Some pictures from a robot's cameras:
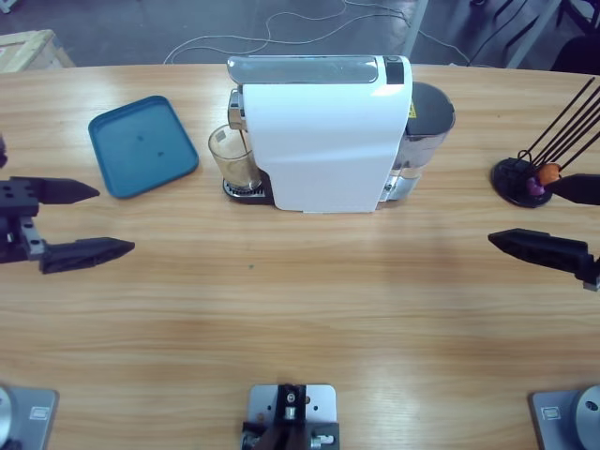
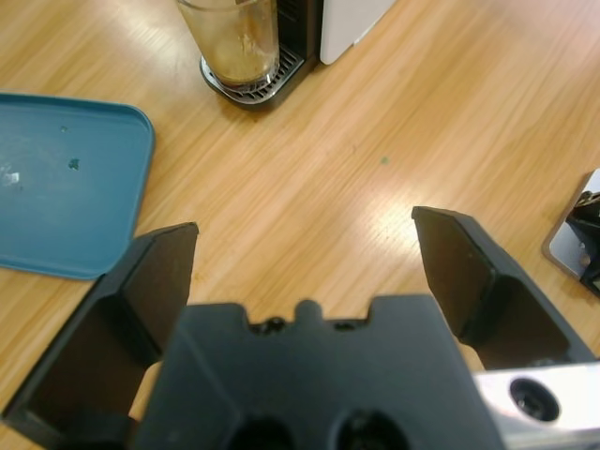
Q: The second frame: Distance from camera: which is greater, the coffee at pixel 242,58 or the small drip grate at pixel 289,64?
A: The small drip grate.
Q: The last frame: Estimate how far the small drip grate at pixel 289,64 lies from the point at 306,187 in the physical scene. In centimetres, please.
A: Approximately 11.6 centimeters.
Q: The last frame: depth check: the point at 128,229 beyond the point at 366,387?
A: Yep.
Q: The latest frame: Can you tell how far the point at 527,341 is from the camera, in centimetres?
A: Approximately 6.8 centimeters.
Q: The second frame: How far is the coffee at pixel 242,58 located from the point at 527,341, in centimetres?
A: Approximately 24.6 centimeters.
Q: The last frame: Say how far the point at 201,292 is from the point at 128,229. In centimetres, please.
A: Approximately 9.0 centimeters.
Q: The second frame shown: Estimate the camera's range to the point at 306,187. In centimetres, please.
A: Approximately 27.0 centimeters.
